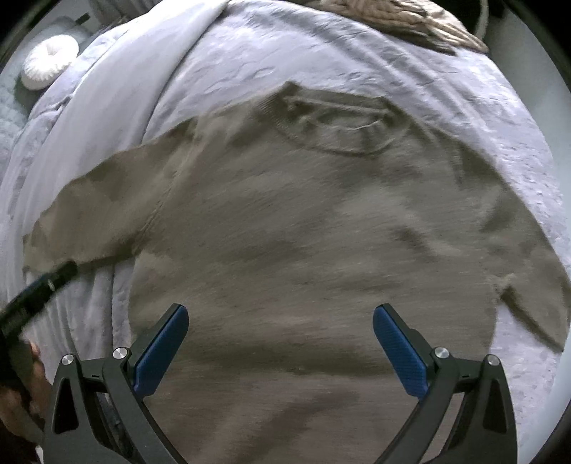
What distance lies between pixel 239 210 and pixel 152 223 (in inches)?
3.90

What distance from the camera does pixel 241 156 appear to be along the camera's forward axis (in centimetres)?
20.9

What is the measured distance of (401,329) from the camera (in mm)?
80

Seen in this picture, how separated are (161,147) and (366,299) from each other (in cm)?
28.1

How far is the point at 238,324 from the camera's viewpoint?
0.574 ft

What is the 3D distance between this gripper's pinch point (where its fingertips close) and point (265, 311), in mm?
52

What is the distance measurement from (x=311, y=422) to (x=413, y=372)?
0.14 metres

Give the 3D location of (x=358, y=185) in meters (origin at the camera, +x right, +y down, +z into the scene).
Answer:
(0.072, -0.052, 0.191)

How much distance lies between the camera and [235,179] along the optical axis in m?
0.20

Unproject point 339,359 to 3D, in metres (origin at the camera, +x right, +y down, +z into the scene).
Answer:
(0.048, 0.097, 0.159)

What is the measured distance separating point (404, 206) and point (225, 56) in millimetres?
348

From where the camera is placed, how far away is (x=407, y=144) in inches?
7.65

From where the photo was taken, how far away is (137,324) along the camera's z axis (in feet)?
0.60

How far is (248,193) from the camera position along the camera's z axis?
0.20 metres

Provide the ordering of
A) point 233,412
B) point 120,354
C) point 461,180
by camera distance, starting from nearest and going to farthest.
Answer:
1. point 120,354
2. point 233,412
3. point 461,180

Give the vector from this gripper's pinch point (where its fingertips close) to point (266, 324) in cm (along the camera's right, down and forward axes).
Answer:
(-1.2, 3.1, 4.3)

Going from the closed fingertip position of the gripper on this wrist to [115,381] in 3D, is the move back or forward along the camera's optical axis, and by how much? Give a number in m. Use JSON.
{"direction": "back", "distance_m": 0.083}

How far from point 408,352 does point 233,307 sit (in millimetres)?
143

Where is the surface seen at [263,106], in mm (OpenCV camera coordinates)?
(-18, -149, 211)

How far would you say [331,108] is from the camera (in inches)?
8.21

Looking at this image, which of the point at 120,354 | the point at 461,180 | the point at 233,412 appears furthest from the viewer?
the point at 461,180

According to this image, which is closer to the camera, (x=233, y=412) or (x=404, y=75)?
(x=233, y=412)

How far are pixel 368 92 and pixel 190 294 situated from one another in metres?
0.30

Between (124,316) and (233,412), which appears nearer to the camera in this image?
(233,412)

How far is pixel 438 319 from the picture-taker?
0.513 feet

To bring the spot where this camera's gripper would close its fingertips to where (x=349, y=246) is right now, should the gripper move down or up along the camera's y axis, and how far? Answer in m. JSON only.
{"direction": "up", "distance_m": 0.033}

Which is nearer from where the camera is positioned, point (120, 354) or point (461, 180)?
point (120, 354)
